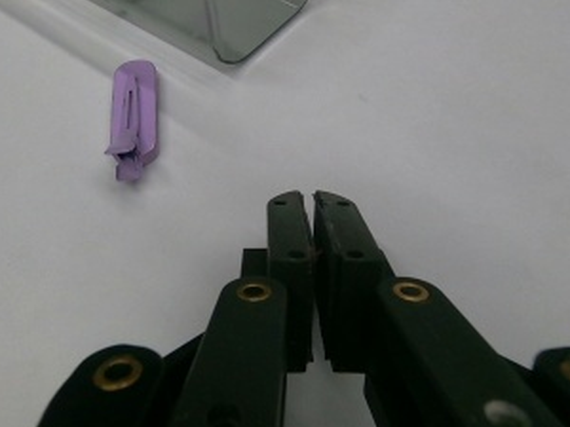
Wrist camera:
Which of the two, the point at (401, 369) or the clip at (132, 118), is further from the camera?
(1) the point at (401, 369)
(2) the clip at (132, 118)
(2) the clip at (132, 118)
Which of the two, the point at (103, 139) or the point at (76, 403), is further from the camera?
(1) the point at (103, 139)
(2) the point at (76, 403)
(1) the point at (103, 139)
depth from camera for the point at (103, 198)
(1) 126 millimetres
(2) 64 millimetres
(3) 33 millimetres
(1) 126 millimetres
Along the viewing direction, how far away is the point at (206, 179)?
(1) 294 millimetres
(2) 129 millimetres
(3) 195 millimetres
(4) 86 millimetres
(2) 129 millimetres
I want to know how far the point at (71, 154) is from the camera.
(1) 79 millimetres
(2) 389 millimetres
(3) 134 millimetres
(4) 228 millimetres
(3) 134 millimetres
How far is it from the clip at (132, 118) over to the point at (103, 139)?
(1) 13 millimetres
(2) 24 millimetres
(1) 13 millimetres
